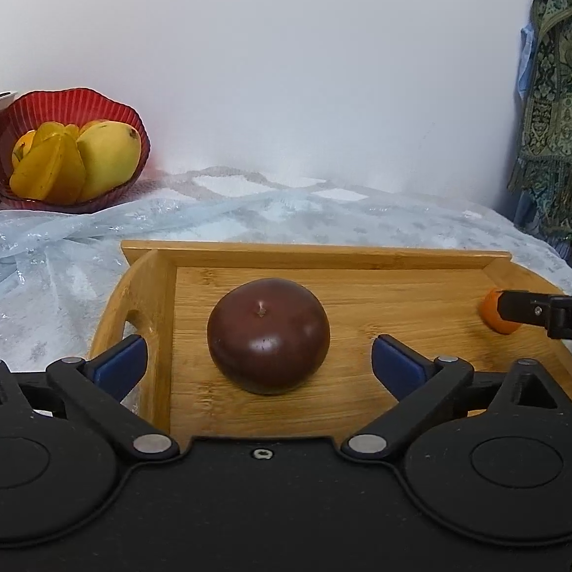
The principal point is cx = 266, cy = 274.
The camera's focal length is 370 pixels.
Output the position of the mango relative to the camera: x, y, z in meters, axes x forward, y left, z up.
[0.360, 0.164, 0.100]

